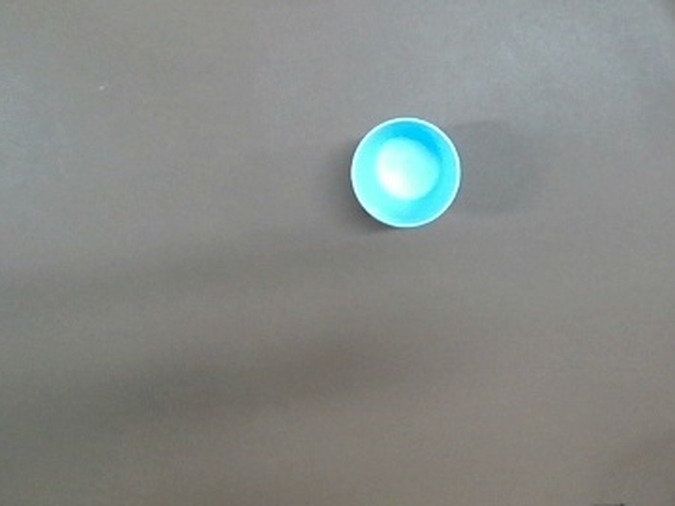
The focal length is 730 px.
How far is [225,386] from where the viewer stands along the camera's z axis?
2.095ft

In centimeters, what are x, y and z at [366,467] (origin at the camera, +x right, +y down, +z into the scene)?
(2.7, 18.8, 63.7)

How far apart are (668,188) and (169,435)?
47.3 cm

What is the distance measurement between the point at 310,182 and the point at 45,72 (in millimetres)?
227

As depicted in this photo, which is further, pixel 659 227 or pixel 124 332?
pixel 124 332

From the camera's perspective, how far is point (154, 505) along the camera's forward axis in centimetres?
66.6

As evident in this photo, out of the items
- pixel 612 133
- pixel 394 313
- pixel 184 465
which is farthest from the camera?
pixel 184 465

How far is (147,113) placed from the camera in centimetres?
60.6

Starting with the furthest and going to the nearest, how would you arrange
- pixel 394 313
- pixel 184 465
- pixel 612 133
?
pixel 184 465 → pixel 394 313 → pixel 612 133

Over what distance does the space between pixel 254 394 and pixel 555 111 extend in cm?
34.7

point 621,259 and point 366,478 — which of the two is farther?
point 366,478

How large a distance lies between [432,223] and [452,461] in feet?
0.692

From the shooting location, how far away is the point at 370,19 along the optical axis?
57.2 cm

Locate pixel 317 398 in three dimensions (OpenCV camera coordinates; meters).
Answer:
(-0.015, 0.125, 0.631)

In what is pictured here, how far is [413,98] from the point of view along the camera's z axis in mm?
579

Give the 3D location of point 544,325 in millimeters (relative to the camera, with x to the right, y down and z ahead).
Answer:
(175, 61, 597)

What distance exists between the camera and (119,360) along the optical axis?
2.117ft

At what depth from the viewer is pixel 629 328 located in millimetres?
589

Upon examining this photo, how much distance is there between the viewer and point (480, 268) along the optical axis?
1.953 ft

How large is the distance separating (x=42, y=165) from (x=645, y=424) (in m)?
0.552

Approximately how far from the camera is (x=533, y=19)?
0.557m

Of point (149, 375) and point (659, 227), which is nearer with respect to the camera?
point (659, 227)

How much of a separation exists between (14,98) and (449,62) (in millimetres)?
350
